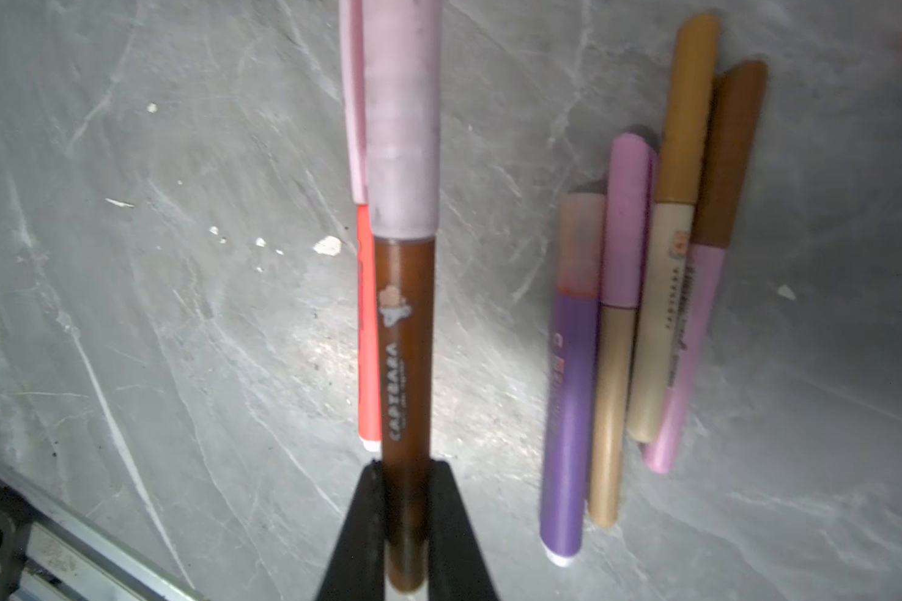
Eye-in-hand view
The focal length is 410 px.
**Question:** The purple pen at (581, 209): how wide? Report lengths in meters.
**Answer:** 0.016 meters or so.

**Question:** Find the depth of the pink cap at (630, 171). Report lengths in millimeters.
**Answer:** 146 millimeters, roughly.

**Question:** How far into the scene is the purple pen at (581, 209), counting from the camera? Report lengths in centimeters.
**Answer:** Looks like 15.2 centimeters.

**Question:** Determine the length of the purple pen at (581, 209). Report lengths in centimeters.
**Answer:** Looks like 13.2 centimeters.

